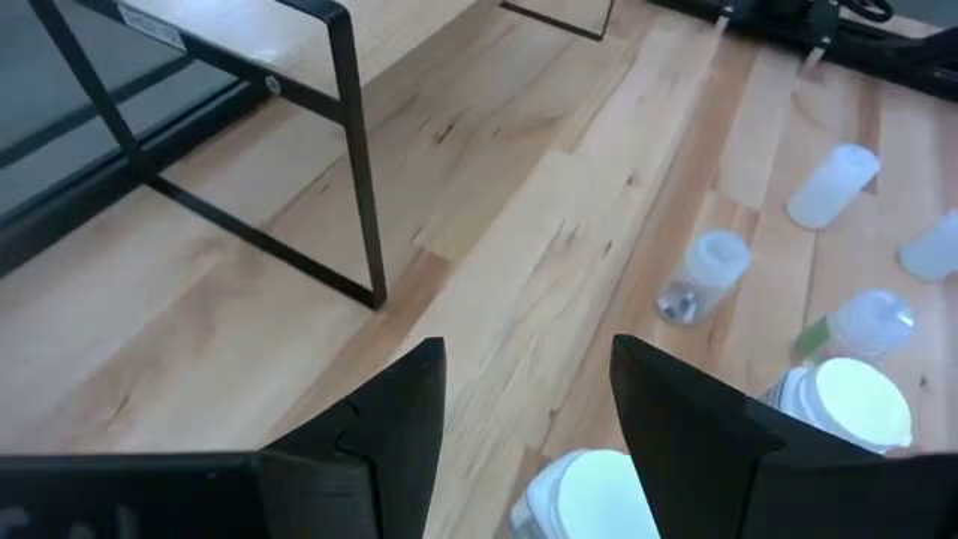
Which half of the frame is the worse place to drop a tool that must not touch the white cap at x=716, y=256, right or left?
a. right
b. left
a. right
Where should a text box go to avoid covering the bottle at x=865, y=330, left or right?
a. right
b. left
b. left
Shifting my gaze from the bottle at x=865, y=330 to the white cap at x=716, y=256 in this shot, do my eyes move left or right?
a. right
b. left
b. left
